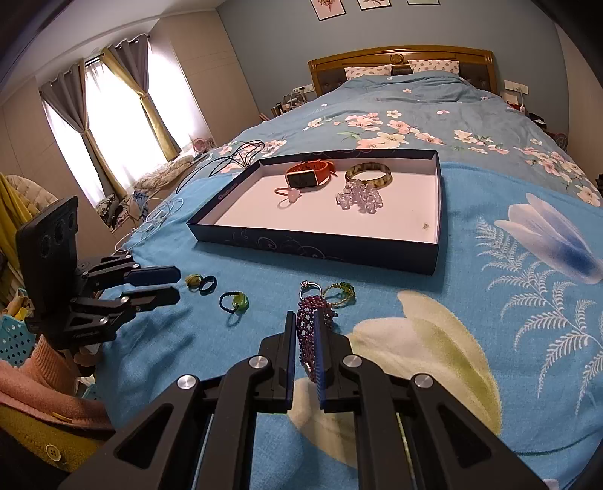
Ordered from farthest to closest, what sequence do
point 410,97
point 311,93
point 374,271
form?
point 311,93
point 410,97
point 374,271

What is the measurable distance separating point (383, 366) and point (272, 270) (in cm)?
13.4

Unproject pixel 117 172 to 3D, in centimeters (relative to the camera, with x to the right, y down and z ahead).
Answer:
(-189.3, -90.3, 167.5)

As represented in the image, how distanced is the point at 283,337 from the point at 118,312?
0.146 m

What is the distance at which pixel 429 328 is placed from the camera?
0.132 meters

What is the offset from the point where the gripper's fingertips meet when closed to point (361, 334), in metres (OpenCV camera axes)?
(0.038, 0.013, 0.019)

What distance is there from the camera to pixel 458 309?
0.133 m

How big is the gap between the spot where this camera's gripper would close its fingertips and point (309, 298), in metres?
0.019

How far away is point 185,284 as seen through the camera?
244mm

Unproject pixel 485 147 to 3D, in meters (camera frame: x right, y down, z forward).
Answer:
(0.527, -0.327, 0.450)

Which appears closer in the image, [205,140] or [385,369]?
[385,369]

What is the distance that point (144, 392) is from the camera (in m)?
0.153

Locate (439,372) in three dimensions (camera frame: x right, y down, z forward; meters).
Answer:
(0.082, 0.067, 0.110)

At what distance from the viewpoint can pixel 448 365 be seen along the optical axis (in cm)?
11.0

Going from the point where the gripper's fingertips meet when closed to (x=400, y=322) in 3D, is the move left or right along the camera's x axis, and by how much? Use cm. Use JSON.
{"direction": "right", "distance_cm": 6.5}

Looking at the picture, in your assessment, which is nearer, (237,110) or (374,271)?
(374,271)

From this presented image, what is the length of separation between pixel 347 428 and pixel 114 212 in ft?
7.553

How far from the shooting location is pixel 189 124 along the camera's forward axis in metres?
2.132

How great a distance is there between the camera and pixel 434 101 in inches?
37.10

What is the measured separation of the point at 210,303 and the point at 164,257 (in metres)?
0.159

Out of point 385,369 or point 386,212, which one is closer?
point 385,369

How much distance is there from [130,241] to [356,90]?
1746mm

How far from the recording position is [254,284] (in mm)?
213

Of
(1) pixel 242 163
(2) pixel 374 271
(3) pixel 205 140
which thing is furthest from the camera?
(3) pixel 205 140

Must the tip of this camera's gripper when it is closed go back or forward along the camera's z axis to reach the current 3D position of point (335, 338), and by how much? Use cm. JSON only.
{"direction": "back", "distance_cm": 3.3}

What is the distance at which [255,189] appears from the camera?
1.202 feet

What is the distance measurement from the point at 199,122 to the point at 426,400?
2809 millimetres
